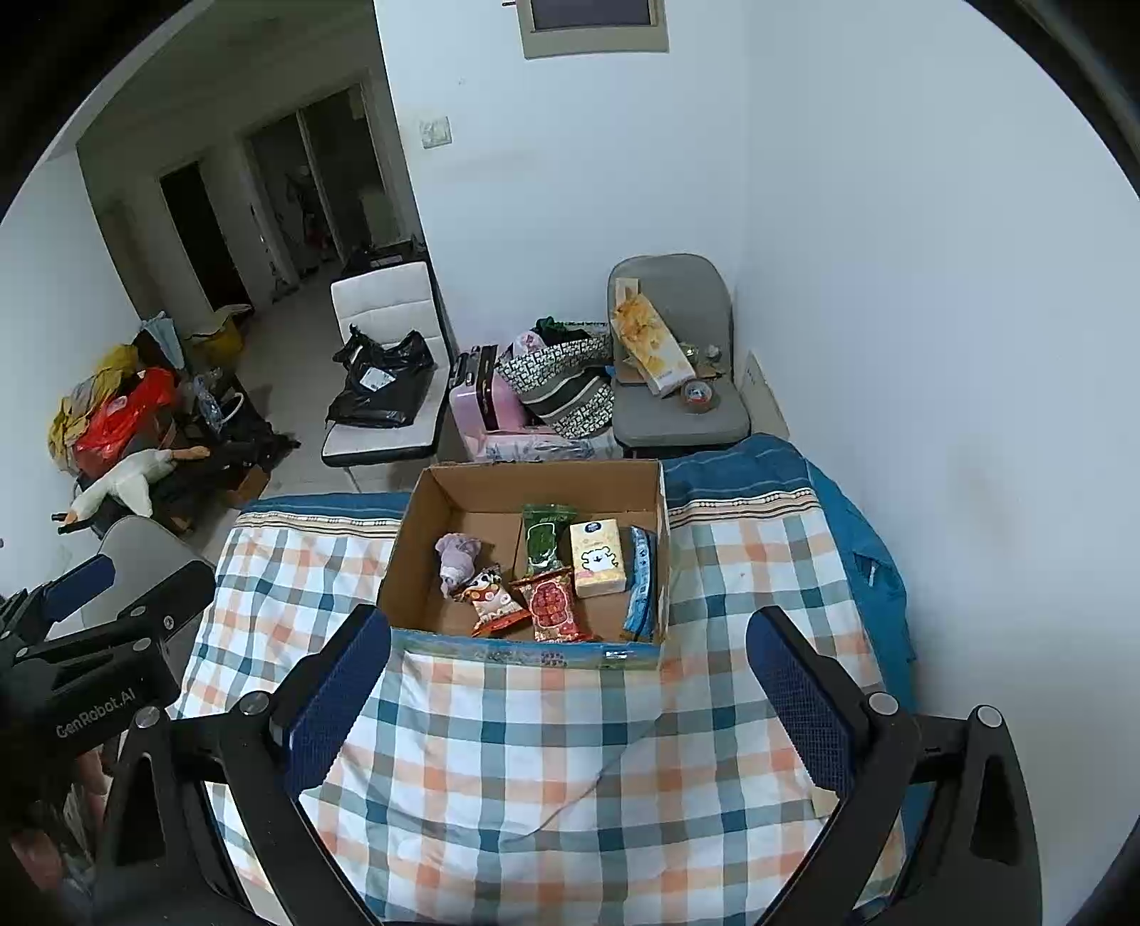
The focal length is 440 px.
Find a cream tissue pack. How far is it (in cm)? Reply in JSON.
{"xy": [598, 560], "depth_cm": 54.1}
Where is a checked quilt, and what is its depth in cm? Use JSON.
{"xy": [541, 768], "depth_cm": 41.7}
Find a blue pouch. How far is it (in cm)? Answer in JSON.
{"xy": [640, 584], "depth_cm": 53.8}
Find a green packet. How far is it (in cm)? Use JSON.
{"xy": [544, 533], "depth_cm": 58.7}
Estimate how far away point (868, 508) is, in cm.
59.0
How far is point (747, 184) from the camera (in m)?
0.935
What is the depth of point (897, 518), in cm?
50.7
